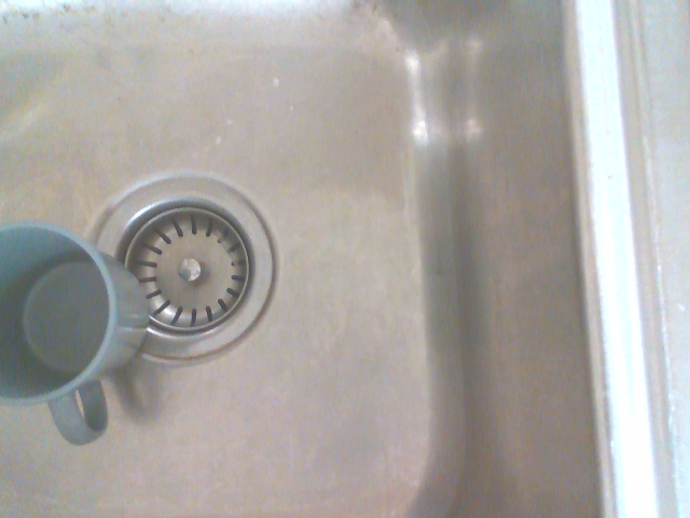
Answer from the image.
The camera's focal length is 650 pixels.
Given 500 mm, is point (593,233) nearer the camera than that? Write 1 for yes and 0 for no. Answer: 1
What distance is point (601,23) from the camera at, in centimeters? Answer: That's 20.7 cm.
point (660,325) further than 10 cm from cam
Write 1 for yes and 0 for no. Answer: 1
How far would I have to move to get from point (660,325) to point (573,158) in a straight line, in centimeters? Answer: Somewhere around 5.8 cm.
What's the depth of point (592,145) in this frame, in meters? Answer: It's 0.204 m away.
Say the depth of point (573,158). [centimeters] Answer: 20.7 cm from the camera.
